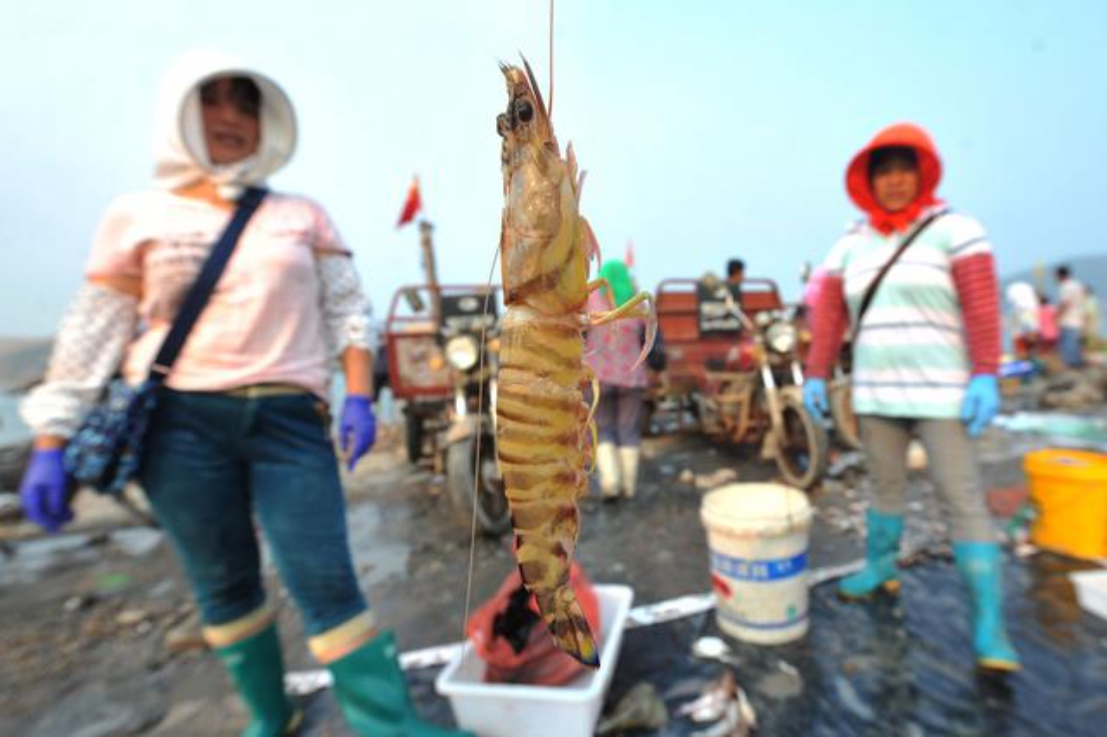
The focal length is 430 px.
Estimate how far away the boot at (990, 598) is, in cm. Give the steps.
Edges: (975, 541), (1002, 671)
True size ≈ 37.1 cm
Size in the image = √((1002 - 975)² + (671 - 541)²) = 133 px
Depth = focal length · true size / size in the image = 430 · 37.1 / 133 = 119.9 cm
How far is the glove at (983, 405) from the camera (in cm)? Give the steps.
Edges: (985, 374), (975, 437)
True size ≈ 18.1 cm
Size in the image = √((985 - 975)² + (437 - 374)²) = 64 px
Depth = focal length · true size / size in the image = 430 · 18.1 / 64 = 121.6 cm
